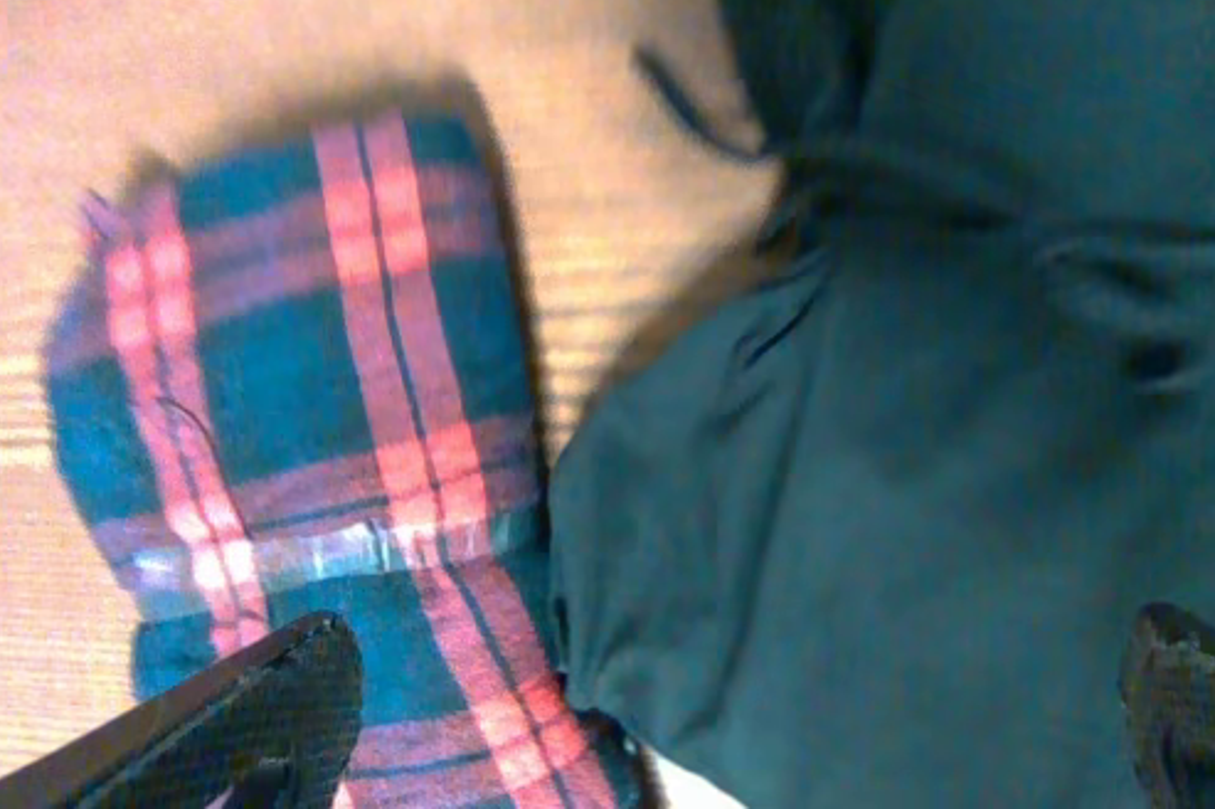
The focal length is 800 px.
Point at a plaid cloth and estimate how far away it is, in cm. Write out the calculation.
Position in the image: (292, 403)
Edge pixels: (106, 557), (535, 452)
Size in the image = sqrt((535 - 106)^2 + (557 - 452)^2) = 442 px
Actual size: about 14.2 cm
Depth = focal length * actual size / size in the image = 800 * 14.2 / 442 = 25.7 cm
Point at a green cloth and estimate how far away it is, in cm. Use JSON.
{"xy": [1080, 398], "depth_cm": 20.5}
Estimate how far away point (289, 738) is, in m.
0.085
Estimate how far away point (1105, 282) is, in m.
0.202
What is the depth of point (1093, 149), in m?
0.201
